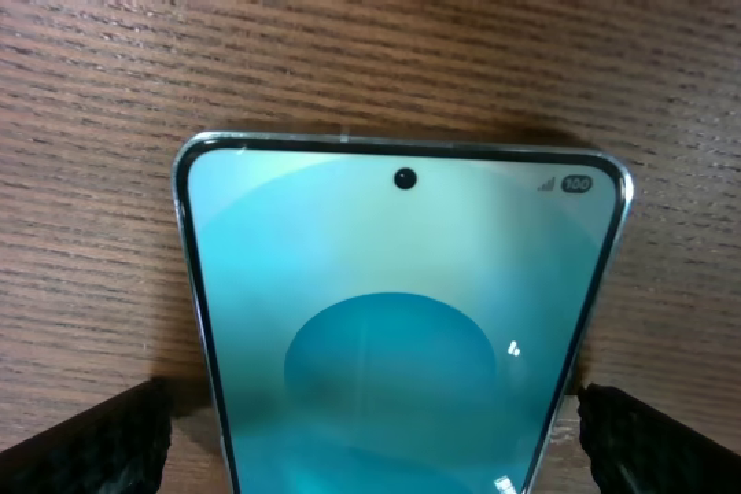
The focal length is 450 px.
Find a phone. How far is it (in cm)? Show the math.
Position in the image: (398, 260)
Opposite edges: (196, 312), (589, 312)
Size in the image = 589 − 196 = 393 px
Physical size ≈ 7.2 cm
Depth = focal length × physical size / size in the image = 450 × 7.2 / 393 = 8.2 cm
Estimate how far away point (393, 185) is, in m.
0.070
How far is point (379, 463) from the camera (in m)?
0.100
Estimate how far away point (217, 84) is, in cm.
6.9
